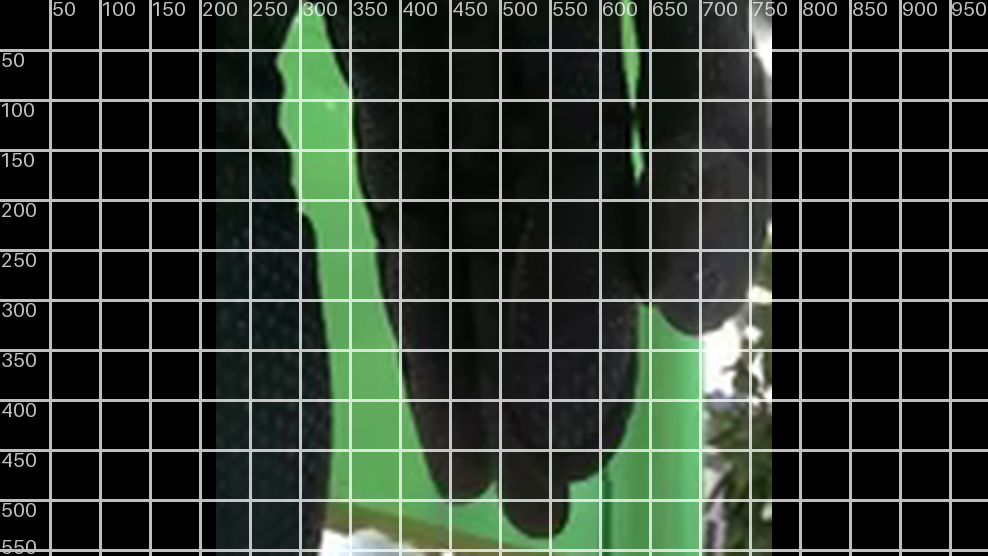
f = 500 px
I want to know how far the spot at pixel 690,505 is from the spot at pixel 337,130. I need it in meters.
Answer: I get 1.00 m.
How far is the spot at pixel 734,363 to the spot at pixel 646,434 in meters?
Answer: About 1.99 m apart.
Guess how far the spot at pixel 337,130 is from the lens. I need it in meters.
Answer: It's roughly 1.21 m from the lens.
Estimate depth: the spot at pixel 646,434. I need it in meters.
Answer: Roughly 1.22 m from the viewpoint.
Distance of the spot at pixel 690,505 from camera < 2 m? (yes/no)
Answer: yes
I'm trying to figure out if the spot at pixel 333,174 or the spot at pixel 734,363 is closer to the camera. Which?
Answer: I'd say the spot at pixel 333,174.
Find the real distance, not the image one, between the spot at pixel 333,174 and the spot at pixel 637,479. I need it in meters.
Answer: Estimated: 0.84 m.
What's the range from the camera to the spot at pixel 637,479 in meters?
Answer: Looks like 1.21 m.
